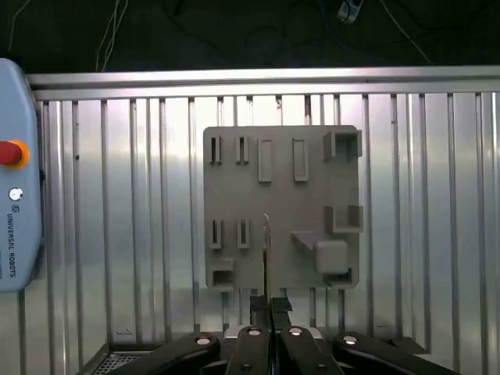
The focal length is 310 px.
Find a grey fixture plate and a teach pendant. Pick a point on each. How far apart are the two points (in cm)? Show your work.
Grey fixture plate: pixel (233, 187), depth ≈ 41.4 cm
Teach pendant: pixel (16, 180), depth ≈ 38.6 cm
Difference in the image plane ≈ 27.3 cm
Depth difference = 41.4 - 38.6 = 2.8 cm
Total distance = sqrt(difference in the image plane^2 + depth difference^2) = sqrt(27.3^2 + 2.8^2) = 27.4 cm
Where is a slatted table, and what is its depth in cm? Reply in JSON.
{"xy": [437, 195], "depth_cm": 42.4}
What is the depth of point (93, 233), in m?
0.419
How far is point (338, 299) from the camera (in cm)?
42.3
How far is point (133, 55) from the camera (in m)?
1.240
